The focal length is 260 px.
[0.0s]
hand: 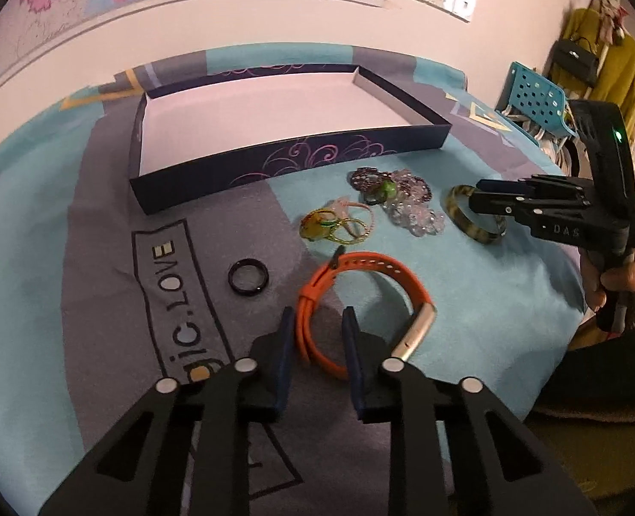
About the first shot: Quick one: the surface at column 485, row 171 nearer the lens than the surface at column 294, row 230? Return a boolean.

false

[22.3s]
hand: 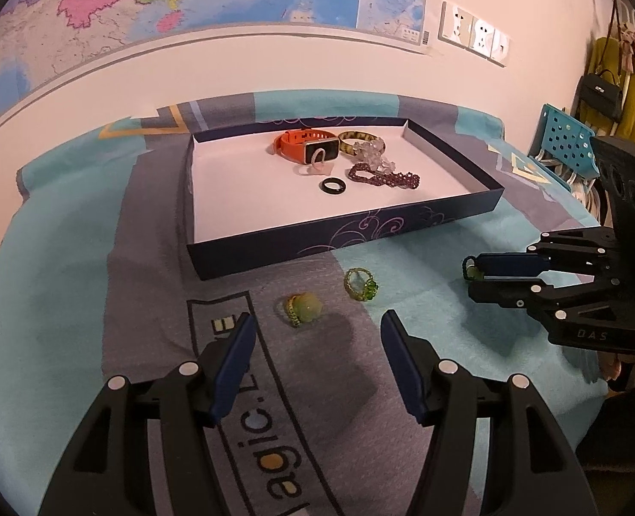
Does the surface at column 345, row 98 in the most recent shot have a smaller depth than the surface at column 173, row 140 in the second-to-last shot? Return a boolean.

false

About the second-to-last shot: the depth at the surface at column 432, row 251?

approximately 16.7 cm

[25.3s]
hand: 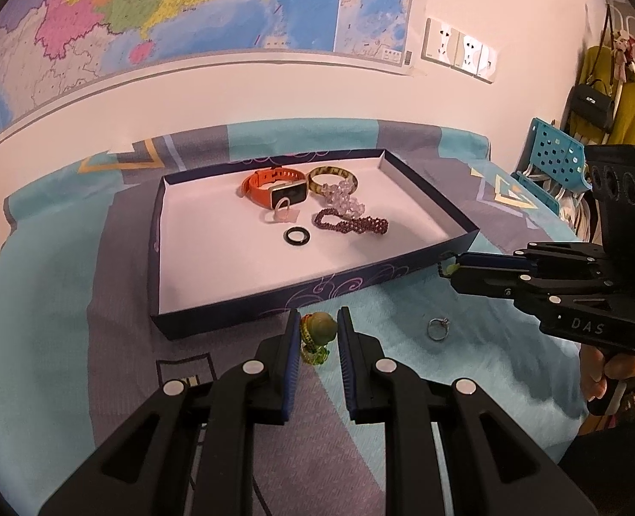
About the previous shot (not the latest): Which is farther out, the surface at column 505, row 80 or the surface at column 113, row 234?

the surface at column 505, row 80

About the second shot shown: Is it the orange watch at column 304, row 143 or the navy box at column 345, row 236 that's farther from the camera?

the orange watch

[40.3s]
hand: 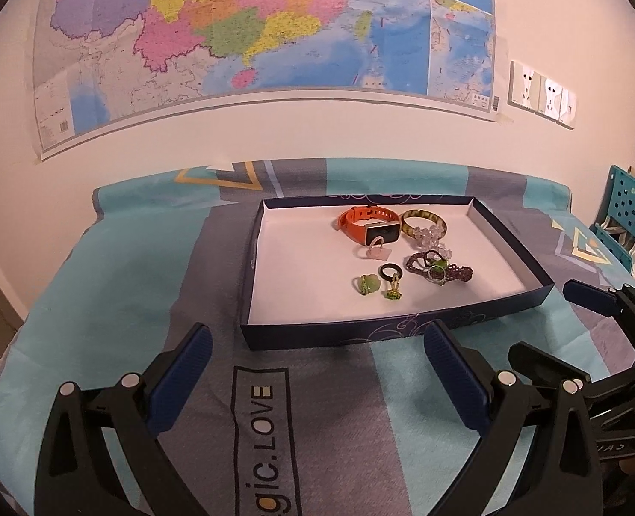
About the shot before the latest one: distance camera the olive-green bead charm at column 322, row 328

approximately 11.8 cm

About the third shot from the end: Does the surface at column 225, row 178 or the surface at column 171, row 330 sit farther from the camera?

the surface at column 225, row 178

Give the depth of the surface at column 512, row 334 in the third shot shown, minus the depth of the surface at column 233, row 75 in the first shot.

-6.5 cm

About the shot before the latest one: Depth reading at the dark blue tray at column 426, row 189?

approximately 29.4 cm

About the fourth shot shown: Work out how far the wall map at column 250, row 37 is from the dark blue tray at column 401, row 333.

approximately 40.3 cm

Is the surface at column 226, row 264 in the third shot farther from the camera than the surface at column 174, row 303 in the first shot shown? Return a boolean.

true

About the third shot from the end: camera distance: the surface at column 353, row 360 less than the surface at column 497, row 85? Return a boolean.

true

